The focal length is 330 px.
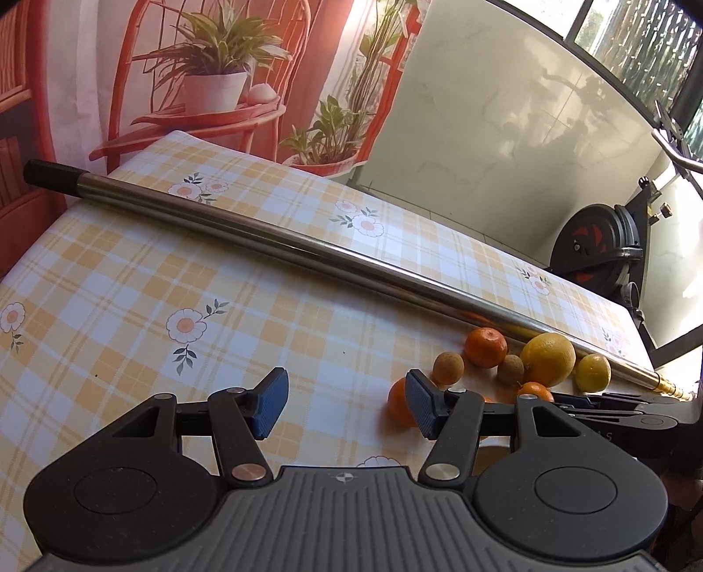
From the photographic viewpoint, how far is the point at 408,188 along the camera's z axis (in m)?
1.376

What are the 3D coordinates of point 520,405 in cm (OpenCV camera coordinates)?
(5.2, 3.2, 8.4)

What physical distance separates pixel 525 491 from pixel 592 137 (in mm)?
1638

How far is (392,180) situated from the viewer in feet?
4.459

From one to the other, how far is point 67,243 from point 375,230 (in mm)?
338

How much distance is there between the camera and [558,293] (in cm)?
43.2

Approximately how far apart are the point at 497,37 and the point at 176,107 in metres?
1.152

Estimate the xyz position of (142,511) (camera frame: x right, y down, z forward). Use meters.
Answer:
(-0.037, 0.039, 0.042)

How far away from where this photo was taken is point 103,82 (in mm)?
312

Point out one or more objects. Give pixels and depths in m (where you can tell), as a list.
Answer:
- mandarin (397, 403)
- exercise bike (602, 246): 0.978 m

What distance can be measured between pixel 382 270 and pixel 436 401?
7.82 inches

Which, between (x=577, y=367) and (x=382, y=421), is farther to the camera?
(x=577, y=367)

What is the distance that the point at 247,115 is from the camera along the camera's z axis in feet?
1.966

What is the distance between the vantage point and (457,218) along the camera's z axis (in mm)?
1455

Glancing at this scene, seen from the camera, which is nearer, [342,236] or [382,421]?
[382,421]

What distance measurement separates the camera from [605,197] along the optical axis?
1.191 m

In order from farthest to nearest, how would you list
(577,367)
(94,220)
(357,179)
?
(357,179) → (577,367) → (94,220)

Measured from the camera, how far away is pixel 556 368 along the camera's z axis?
26.0 centimetres
